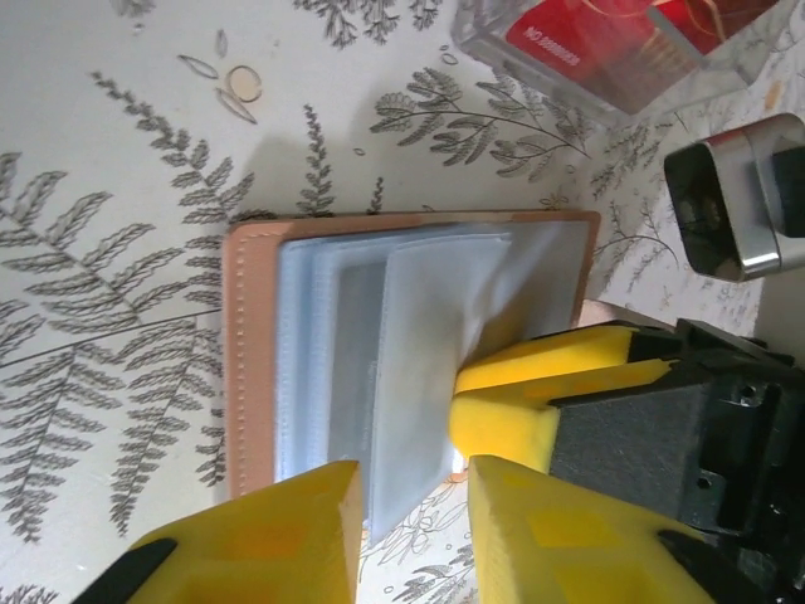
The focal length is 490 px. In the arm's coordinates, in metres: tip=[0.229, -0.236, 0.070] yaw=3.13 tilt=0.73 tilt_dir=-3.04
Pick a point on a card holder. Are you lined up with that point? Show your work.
Card holder: at (252, 365)
Where the gripper would land, going straight down: (290, 386)
Gap right in the picture ≈ -0.008 m
Gap up in the picture ≈ 0.008 m
Picture right, in the arm's axes = (cos(yaw), sin(yaw)) = (cos(3.13), sin(3.13)) = (-1.000, 0.012)
Picture up, in the arm's axes = (-sin(yaw), cos(yaw)) = (-0.012, -1.000)
Move = gap right · picture right + gap up · picture up = -0.008 · (-1.000, 0.012) + 0.008 · (-0.012, -1.000) = (0.008, -0.008) m
Goal = tip + move = (0.229, -0.236) + (0.008, -0.008) = (0.237, -0.244) m
Distance to move = √(0.008² + (-0.008)²) = 0.011 m
Lined up (within 0.02 m)? 0.011 < 0.02, so yes
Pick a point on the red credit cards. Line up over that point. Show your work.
Red credit cards: at (604, 44)
Where the gripper would land, going straight down: (290, 386)
Gap right in the picture ≈ 0.106 m
Gap up in the picture ≈ 0.085 m
Picture right, in the arm's axes = (cos(yaw), sin(yaw)) = (cos(3.13), sin(3.13)) = (-1.000, 0.012)
Picture up, in the arm's axes = (-sin(yaw), cos(yaw)) = (-0.012, -1.000)
Move = gap right · picture right + gap up · picture up = 0.106 · (-1.000, 0.012) + 0.085 · (-0.012, -1.000) = (-0.107, -0.084) m
Goal = tip + move = (0.229, -0.236) + (-0.107, -0.084) = (0.122, -0.320) m
Distance to move = √((-0.107)² + (-0.084)²) = 0.136 m
Lined up already (within 0.02 m)? 0.136 ≥ 0.02, so no
